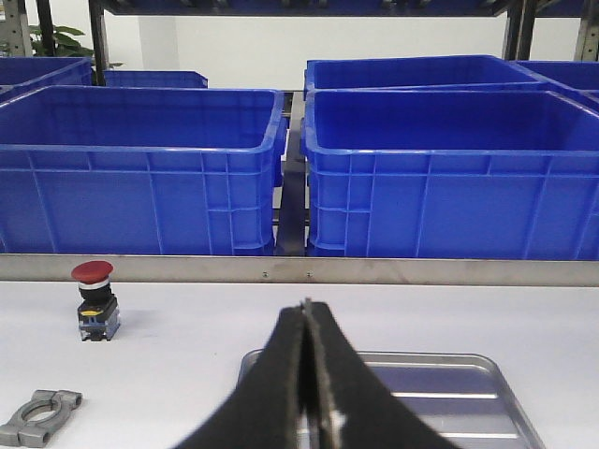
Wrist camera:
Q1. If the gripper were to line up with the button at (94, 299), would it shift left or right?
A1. left

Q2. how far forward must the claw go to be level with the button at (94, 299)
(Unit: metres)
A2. 0.306

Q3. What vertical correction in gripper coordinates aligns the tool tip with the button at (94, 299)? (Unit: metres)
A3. 0.173 down

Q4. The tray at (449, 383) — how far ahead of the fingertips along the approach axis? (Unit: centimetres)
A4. 23.4

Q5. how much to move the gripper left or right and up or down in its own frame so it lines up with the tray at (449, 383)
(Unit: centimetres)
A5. 13.0 right, then 21.3 down

